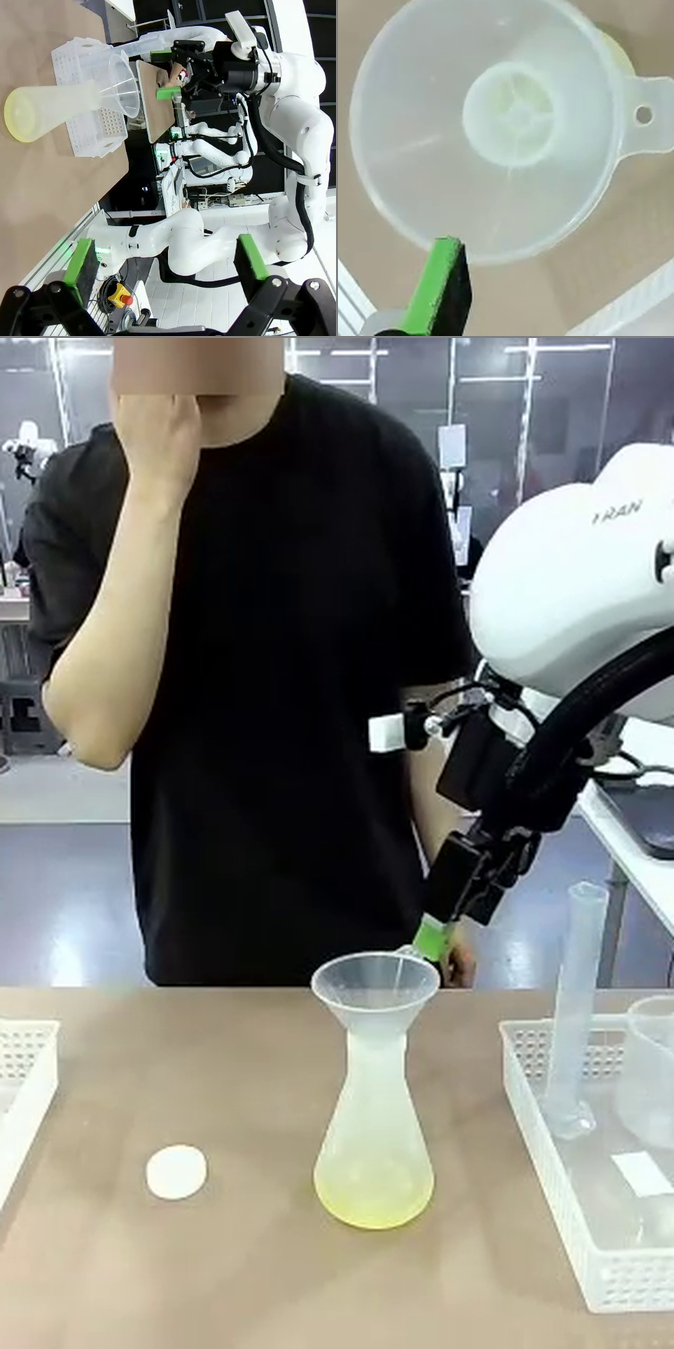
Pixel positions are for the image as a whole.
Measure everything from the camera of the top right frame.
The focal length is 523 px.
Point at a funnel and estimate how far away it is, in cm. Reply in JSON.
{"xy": [500, 114], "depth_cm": 22.9}
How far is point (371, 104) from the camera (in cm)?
18.4
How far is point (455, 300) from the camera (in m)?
0.12
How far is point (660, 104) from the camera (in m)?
0.17
